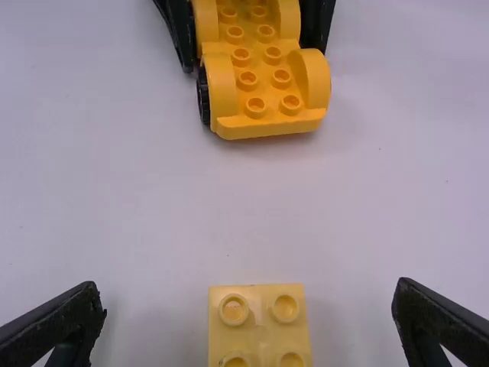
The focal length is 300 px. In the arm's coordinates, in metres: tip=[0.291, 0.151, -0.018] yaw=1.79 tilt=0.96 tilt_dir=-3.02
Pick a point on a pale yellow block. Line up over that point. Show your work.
Pale yellow block: pixel (260, 325)
Where the gripper would land: (246, 298)
Offset right in the picture ≈ 0.004 m
Offset up in the picture ≈ -0.008 m
Picture right, in the arm's axes = (cos(yaw), sin(yaw)) = (cos(1.79), sin(1.79)) = (-0.217, 0.976)
Picture up, in the arm's axes = (-sin(yaw), cos(yaw)) = (-0.976, -0.217)
Move = offset right × picture right + offset up × picture up = 0.004 × (-0.217, 0.976) + (-0.008) × (-0.976, -0.217) = (0.007, 0.006) m
Goal = tip + move = (0.291, 0.151) + (0.007, 0.006) = (0.298, 0.157) m
Distance to move = √(0.007² + 0.006²) = 0.009 m
Lined up already (within 0.02 m)? 0.009 < 0.02, so yes
